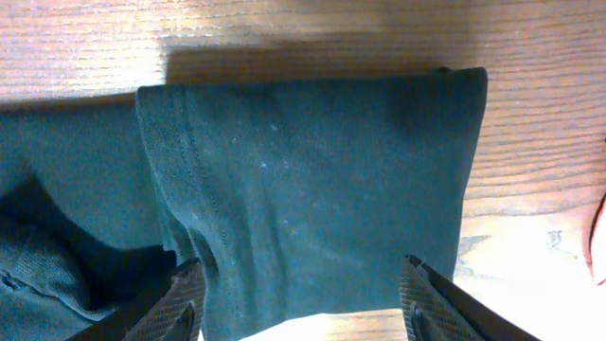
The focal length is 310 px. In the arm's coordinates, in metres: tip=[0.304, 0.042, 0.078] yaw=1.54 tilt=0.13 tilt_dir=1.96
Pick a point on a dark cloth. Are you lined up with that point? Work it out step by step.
Dark cloth: pixel (306, 183)
Where the gripper would land: (286, 196)
Error right in the picture ≈ 0.010 m
Error up in the picture ≈ 0.007 m
Picture right, in the arm's axes = (cos(yaw), sin(yaw)) = (cos(1.54), sin(1.54)) = (0.031, 1.000)
Picture up, in the arm's axes = (-sin(yaw), cos(yaw)) = (-1.000, 0.031)
Move = error right × picture right + error up × picture up = 0.010 × (0.031, 1.000) + 0.007 × (-1.000, 0.031) = (-0.007, 0.010) m
New position = tip + move = (0.304, 0.042) + (-0.007, 0.010) = (0.297, 0.052) m
Length of the move = √((-0.007)² + 0.010²) = 0.012 m
Lined up (within 0.02 m)? 0.012 < 0.02, so yes
